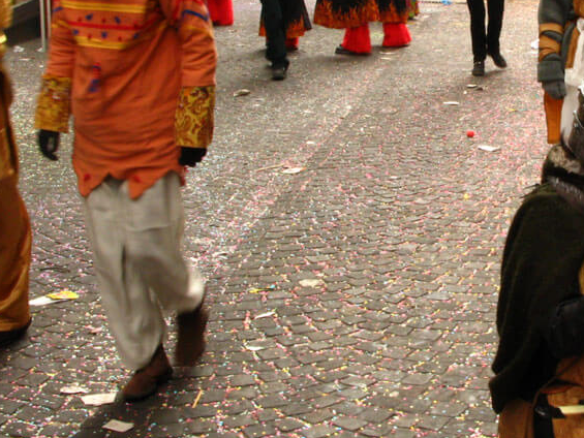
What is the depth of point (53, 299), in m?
5.742
